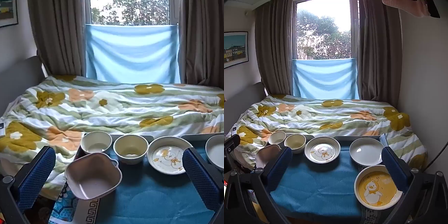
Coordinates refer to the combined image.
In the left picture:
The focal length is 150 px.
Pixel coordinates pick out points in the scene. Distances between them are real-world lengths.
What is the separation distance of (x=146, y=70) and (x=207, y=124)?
0.951 meters

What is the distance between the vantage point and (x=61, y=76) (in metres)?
1.527

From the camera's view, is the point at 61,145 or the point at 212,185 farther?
the point at 61,145

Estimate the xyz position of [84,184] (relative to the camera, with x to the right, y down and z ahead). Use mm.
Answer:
(-89, 228, 429)

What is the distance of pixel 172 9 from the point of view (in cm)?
118.8

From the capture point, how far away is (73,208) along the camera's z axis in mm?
357

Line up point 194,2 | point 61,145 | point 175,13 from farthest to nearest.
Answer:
point 175,13
point 194,2
point 61,145

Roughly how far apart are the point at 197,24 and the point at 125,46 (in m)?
0.785

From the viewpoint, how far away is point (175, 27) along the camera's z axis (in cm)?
128.8

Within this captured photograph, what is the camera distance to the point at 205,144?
1.641 ft

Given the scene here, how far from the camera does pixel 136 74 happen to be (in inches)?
63.51

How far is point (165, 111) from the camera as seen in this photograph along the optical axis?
101.9cm

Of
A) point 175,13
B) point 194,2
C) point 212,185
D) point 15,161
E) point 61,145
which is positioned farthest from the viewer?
point 175,13

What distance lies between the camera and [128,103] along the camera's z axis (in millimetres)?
1151

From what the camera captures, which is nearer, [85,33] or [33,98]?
[33,98]

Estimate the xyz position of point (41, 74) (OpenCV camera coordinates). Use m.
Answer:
(-0.778, -0.411, 1.496)

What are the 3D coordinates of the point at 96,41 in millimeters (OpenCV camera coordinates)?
(-178, -761, 1491)

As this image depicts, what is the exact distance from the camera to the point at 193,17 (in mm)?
1052

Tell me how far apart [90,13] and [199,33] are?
1.128m

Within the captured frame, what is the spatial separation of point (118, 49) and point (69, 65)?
0.553 metres

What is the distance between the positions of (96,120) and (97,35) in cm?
97.1

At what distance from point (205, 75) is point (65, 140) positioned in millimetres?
1432

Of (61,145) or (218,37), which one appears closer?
(61,145)
